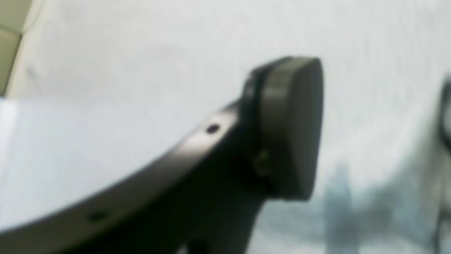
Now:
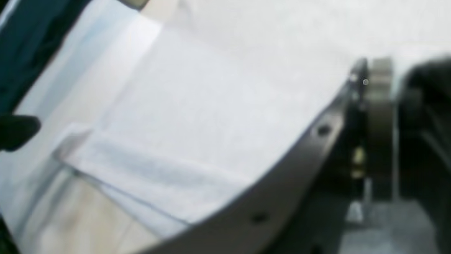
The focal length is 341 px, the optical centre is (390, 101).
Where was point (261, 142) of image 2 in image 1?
[114, 160]
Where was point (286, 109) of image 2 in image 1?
[129, 121]
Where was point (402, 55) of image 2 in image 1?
[208, 26]
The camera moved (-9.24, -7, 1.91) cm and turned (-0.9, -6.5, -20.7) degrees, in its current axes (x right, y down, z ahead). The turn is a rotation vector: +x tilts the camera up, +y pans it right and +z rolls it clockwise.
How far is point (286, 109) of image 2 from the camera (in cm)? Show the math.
In image 1: (129, 121)
Lens distortion: small
Without the rotation = (129, 121) rotated by (0.9, 6.5, 20.7) degrees = (194, 34)
Parallax in x = 194 − 286 = -92 px
Pixels from centre = 194 − 390 = -196 px
Depth = (focal length × move right − pixels from centre × move ahead) / parallax = (341 × (-9.24) − (-196) × 1.91) / (-92) = (-3150.84 − (-374.36)) / (-92) = -2776.48 / (-92) = 30.2 cm
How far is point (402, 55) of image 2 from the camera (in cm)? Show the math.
In image 1: (208, 26)
Lens distortion: small
Without the rotation = (208, 26) rotated by (0.9, 6.5, 20.7) degrees = (290, -26)
Parallax in x = 290 − 402 = -112 px
Pixels from centre = 290 − 390 = -100 px
Depth = (focal length × move right − pixels from centre × move ahead) / parallax = (341 × (-9.24) − (-100) × 1.91) / (-112) = (-3150.84 − (-191)) / (-112) = -2959.84 / (-112) = 26.4 cm
